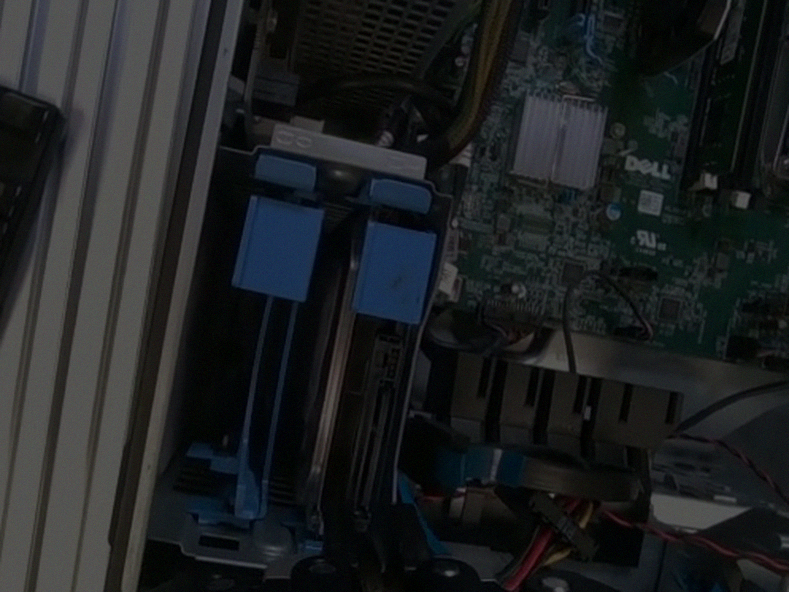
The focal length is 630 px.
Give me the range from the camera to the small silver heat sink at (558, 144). Approx. 316 mm.
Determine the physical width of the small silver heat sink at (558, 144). Approx. 44 mm.
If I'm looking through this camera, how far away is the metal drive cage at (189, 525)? Approx. 194 mm.
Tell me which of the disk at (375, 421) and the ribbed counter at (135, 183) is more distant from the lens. The ribbed counter.
